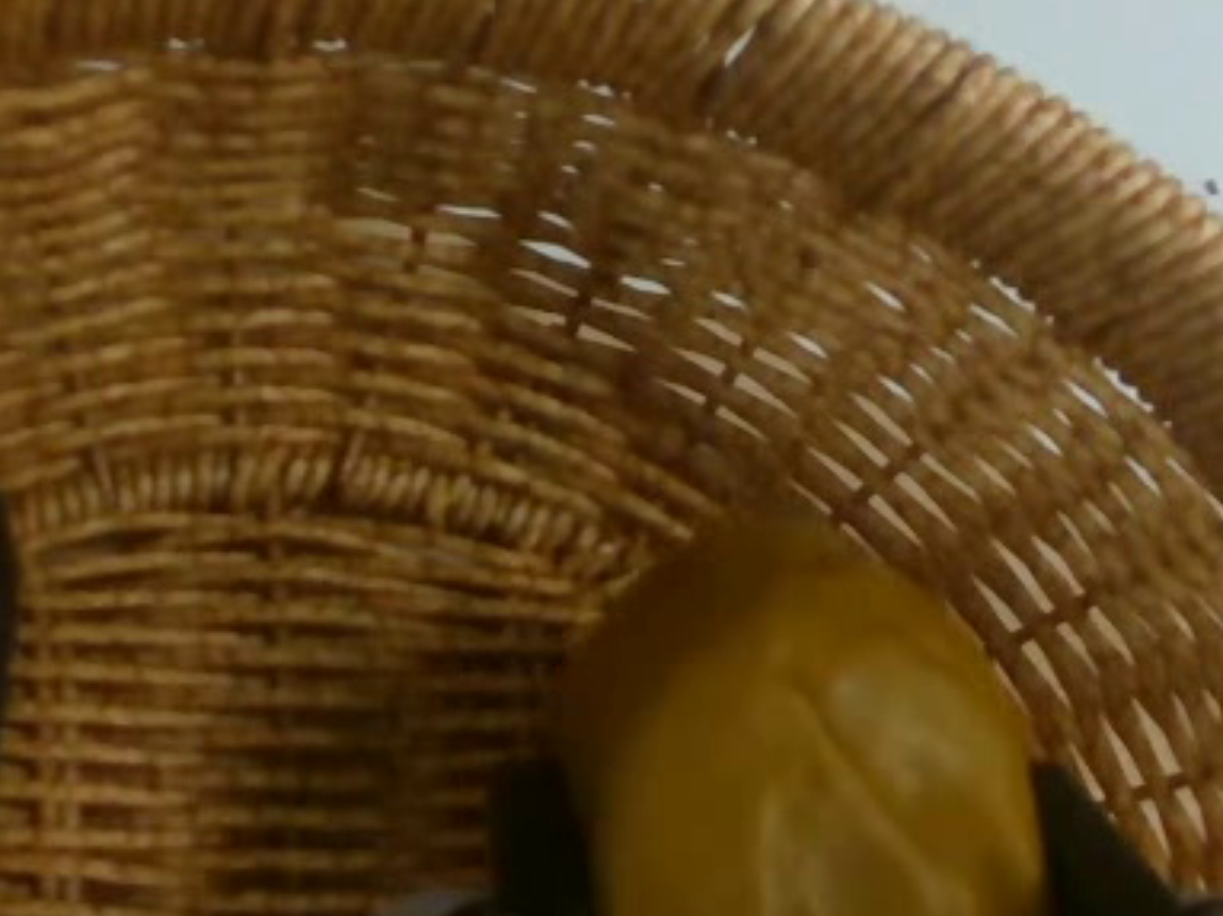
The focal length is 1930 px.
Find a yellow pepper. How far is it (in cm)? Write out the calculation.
Position in the image: (796, 748)
Endpoints: (595, 870), (1036, 824)
Apparent span = sqrt((1036 - 595)**2 + (870 - 824)**2) = 443 px
Real span ~ 3.7 cm
Distance = focal length * real span / apparent span = 1930 * 3.7 / 443 = 16.1 cm
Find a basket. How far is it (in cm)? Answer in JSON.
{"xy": [372, 247], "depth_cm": 24.4}
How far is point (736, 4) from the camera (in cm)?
21.2
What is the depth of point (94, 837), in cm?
23.7
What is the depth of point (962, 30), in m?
0.29
